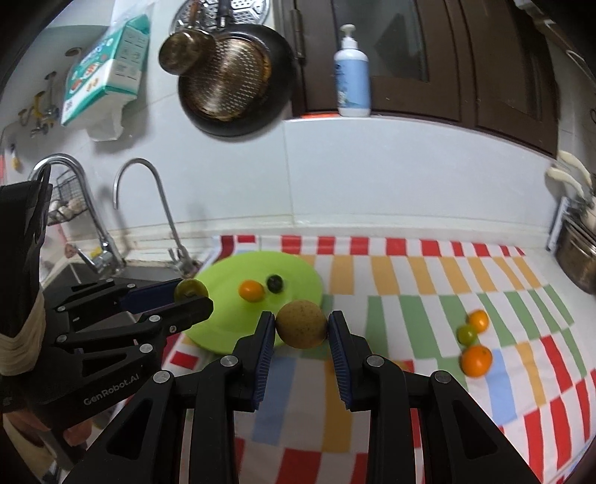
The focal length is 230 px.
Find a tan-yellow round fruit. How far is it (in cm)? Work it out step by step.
Pixel: (300, 323)
Edges: (301, 299), (301, 349)
Apparent span = 349 - 299 = 50 px
True span ≈ 2.8 cm
Depth = focal length * true span / apparent span = 230 * 2.8 / 50 = 12.9 cm
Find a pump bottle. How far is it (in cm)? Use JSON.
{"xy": [350, 74], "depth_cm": 29.1}
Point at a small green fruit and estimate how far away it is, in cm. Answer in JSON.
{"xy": [466, 333], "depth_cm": 22.4}
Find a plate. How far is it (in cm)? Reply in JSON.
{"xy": [298, 275], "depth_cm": 36.3}
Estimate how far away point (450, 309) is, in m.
0.282
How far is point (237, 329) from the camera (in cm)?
28.9
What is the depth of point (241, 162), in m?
0.402
